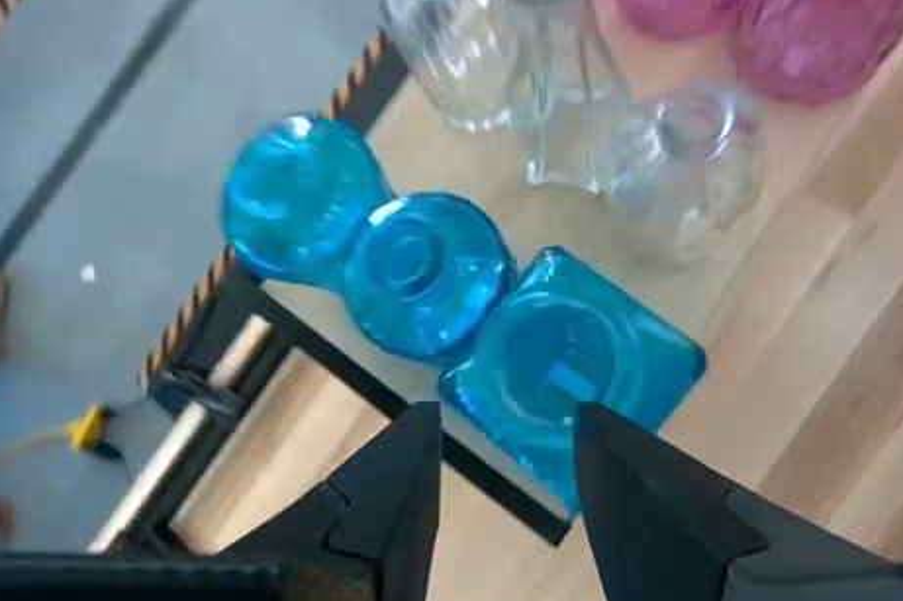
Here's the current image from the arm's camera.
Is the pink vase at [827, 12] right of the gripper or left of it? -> right
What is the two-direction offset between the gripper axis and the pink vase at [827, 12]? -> 139 millimetres right and 86 millimetres up
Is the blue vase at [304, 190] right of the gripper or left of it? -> left
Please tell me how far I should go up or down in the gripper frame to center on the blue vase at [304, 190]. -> 20 millimetres up
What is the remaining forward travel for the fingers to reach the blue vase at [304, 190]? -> around 144 millimetres
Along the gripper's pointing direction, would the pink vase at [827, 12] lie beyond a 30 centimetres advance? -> no
